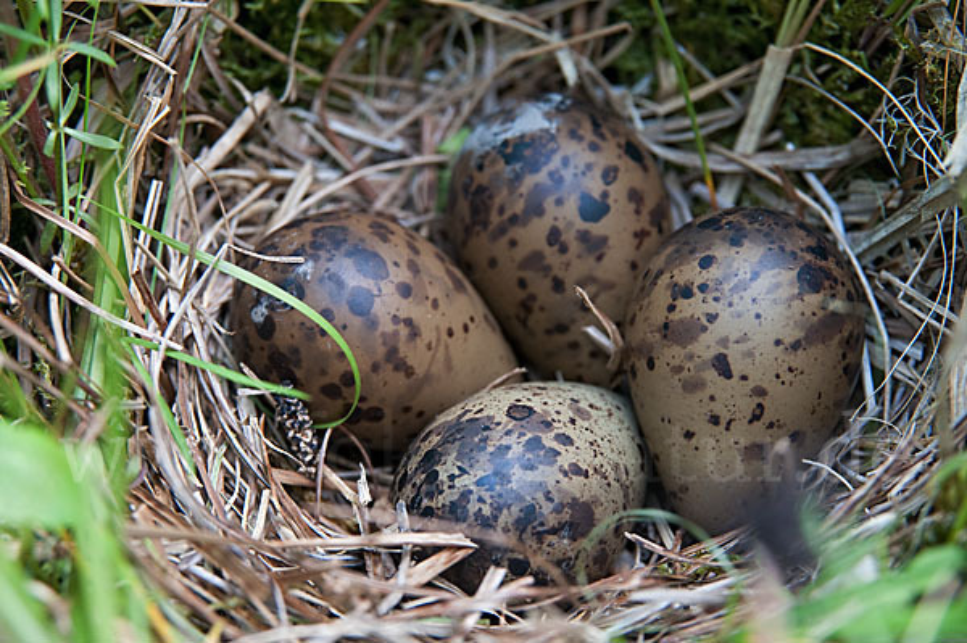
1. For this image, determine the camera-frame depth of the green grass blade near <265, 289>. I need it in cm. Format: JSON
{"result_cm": 18.7}
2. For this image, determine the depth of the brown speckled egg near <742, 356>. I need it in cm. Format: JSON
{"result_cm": 19.3}
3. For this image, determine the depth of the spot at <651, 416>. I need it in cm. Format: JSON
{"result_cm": 20.3}
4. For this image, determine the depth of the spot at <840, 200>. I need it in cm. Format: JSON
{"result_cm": 22.5}
